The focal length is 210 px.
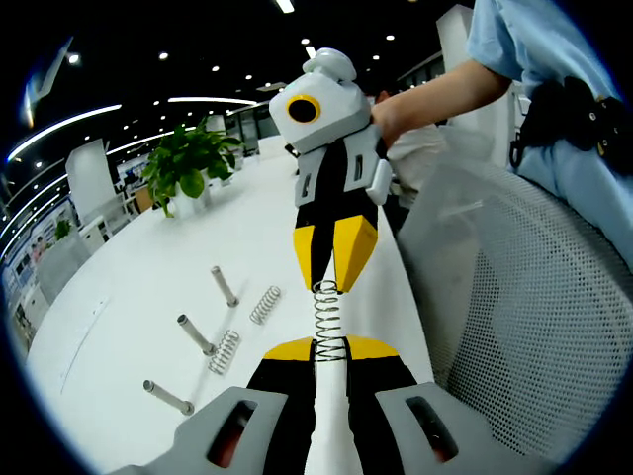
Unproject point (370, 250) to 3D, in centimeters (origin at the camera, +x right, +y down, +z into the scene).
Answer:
(3.1, 0.7, 13.9)

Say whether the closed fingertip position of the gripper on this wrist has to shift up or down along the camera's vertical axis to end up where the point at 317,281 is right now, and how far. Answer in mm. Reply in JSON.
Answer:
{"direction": "up", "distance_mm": 29}

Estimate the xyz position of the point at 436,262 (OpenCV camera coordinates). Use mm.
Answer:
(142, 29, 239)

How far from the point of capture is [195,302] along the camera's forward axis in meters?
0.257

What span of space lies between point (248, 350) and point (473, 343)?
0.232 m

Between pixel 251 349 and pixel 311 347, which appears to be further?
pixel 251 349

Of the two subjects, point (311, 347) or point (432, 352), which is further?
point (432, 352)

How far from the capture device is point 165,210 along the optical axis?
21.77 inches

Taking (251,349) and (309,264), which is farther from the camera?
(251,349)

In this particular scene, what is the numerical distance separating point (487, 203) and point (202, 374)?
0.364m

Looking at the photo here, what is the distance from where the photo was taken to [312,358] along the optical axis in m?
0.082

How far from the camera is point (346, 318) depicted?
21.7 centimetres

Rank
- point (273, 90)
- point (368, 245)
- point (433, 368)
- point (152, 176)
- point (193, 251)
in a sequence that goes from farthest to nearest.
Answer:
1. point (273, 90)
2. point (152, 176)
3. point (193, 251)
4. point (433, 368)
5. point (368, 245)

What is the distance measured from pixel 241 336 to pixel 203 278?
15.3 centimetres

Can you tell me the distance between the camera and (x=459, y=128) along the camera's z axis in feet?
2.952

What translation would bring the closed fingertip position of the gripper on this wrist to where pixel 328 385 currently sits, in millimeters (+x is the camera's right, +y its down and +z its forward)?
(0, 69, 37)

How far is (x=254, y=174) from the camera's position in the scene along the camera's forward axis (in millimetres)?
959

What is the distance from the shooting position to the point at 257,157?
1.569m

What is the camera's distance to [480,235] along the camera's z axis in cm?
18.7

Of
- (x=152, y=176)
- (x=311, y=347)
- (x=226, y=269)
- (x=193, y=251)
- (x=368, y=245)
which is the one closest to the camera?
(x=311, y=347)

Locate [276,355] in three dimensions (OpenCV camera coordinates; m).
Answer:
(-0.022, 0.051, 0.081)

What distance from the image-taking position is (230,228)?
455 mm

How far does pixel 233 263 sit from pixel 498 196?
391mm

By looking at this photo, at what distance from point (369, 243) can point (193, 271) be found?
0.330 m

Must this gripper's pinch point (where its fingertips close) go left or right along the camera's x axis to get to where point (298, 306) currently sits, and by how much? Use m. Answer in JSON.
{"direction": "left", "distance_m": 0.035}

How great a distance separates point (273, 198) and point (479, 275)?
541 millimetres

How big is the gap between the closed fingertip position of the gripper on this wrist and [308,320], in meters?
0.111
